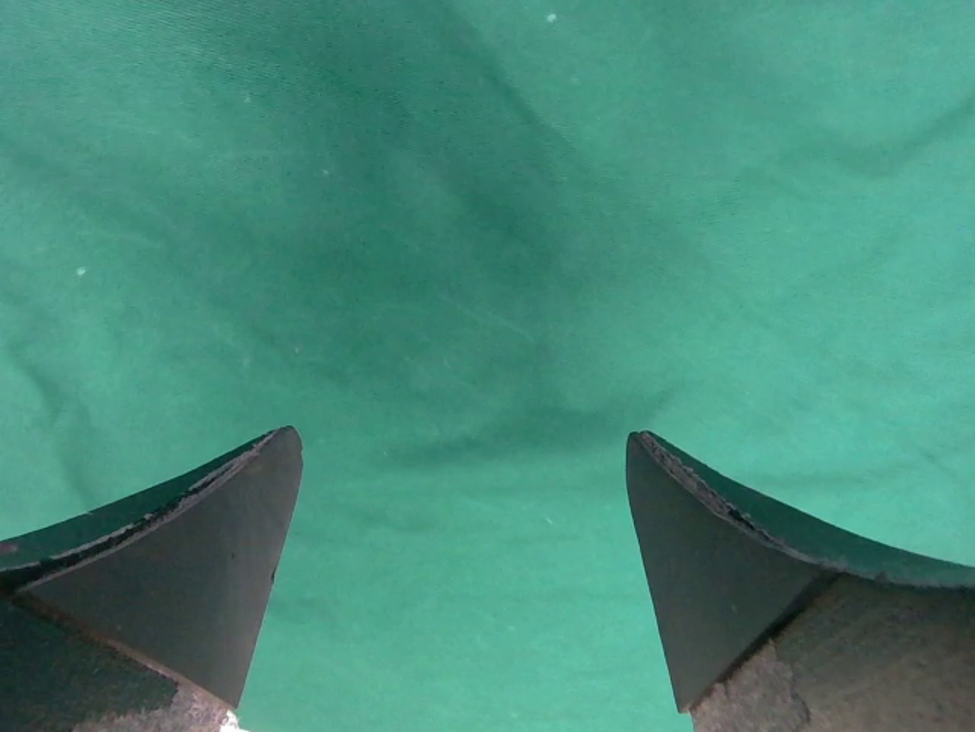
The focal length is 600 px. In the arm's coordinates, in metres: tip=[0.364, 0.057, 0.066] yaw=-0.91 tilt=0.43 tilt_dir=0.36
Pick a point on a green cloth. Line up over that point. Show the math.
Green cloth: pixel (468, 240)
Spot straight below the gripper: (450, 355)
Error right in the picture ≈ 0.006 m
Error up in the picture ≈ 0.037 m
Picture right, in the arm's axes = (cos(yaw), sin(yaw)) = (cos(-0.91), sin(-0.91)) = (0.614, -0.790)
Picture up, in the arm's axes = (-sin(yaw), cos(yaw)) = (0.790, 0.614)
Move = error right × picture right + error up × picture up = 0.006 × (0.614, -0.790) + 0.037 × (0.790, 0.614) = (0.033, 0.018) m
Goal = tip + move = (0.364, 0.057) + (0.033, 0.018) = (0.397, 0.075) m
Distance to move = √(0.033² + 0.018²) = 0.038 m
Already lined up (within 0.02 m)? 0.038 ≥ 0.02, so no
